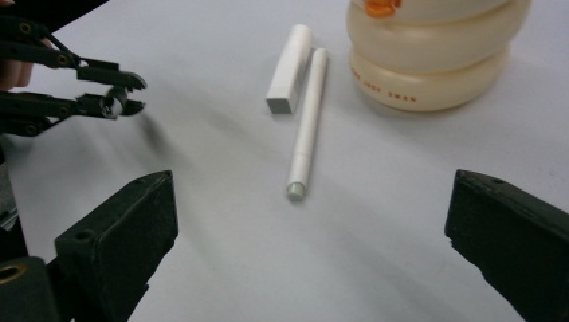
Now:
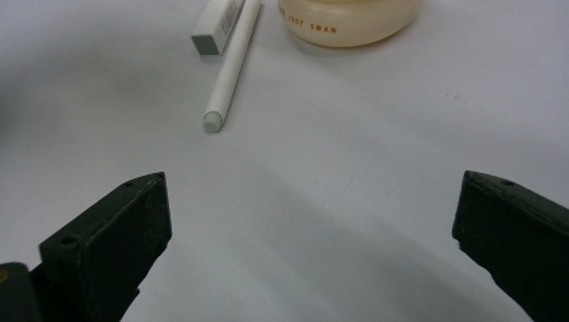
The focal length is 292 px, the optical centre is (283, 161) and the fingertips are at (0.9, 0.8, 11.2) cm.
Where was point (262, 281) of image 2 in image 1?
out of view
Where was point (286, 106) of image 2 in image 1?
[366, 175]
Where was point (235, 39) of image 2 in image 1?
[308, 101]
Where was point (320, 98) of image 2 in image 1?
[401, 168]
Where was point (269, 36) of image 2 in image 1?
[339, 94]
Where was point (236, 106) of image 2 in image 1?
[316, 173]
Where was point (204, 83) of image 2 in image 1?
[280, 145]
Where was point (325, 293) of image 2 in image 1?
out of view
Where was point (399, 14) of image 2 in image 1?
[480, 80]
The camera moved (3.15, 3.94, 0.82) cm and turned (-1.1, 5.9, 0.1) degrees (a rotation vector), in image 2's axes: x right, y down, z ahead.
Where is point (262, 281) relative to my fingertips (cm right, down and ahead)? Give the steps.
In image 1: out of view, so can't triangulate
Estimated depth ≈ 12.6 cm
Right of the camera = (x - centre x) · depth / focal length = (262 - 283) · 12.6 / 292 = -0.9 cm
Down from the camera = (y - centre y) · depth / focal length = (281 - 161) · 12.6 / 292 = 5.2 cm
From the fingertips = (right, down, depth) - fingertips = (-0.9, 5.2, 12.6) - (0.9, 0.8, 11.2) = (-1.8, 4.4, 1.4) cm
Would the fingertips close on that exact spot? no
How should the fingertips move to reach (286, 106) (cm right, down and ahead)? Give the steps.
In image 1: (366, 175)
Lens distortion: small
Corrected for the turn = (366, 175) rotated by (1.1, -5.9, -0.1) degrees = (334, 169)
Parallax in y = 169 - 106 = 63 px
Pixels from centre = 169 - 161 = 8 px
Depth = (focal length · move down - pixels from centre · move ahead) / parallax = (292 · 3.94 - 8 · 0.82) / 63 = (1150.48 - 6.56) / 63 = 1143.92 / 63 = 18.2 cm
Right of the camera = (x - centre x) · depth / focal length = (286 - 283) · 18.2 / 292 = 0.2 cm
Down from the camera = (y - centre y) · depth / focal length = (106 - 161) · 18.2 / 292 = -3.4 cm
From the fingertips = (right, down, depth) - fingertips = (0.2, -3.4, 18.2) - (0.9, 0.8, 11.2) = (-0.7, -4.2, 7.0) cm
Would the fingertips close on that exact spot? no
